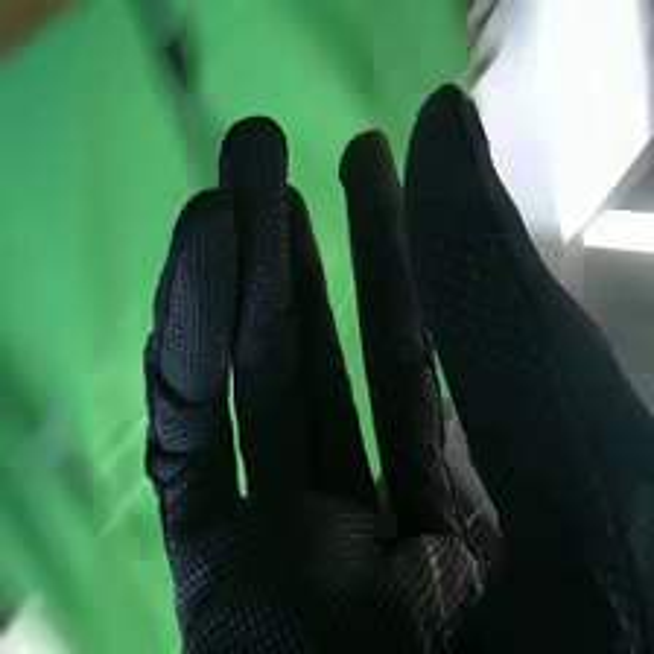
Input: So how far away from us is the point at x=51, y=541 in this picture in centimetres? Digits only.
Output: 102.5
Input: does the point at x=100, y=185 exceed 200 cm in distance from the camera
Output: no
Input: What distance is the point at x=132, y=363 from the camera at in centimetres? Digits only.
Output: 105.3
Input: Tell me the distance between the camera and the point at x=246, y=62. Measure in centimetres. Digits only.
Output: 107.7
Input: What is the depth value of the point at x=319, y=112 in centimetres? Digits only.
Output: 117.1
